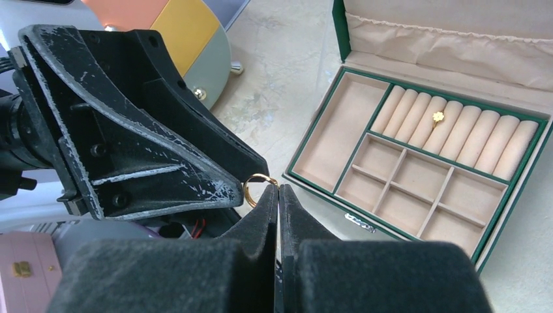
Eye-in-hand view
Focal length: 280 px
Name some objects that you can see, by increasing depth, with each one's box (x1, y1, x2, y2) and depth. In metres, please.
green jewelry box: [284, 0, 553, 271], 0.300 m
pink box: [0, 231, 62, 313], 0.527 m

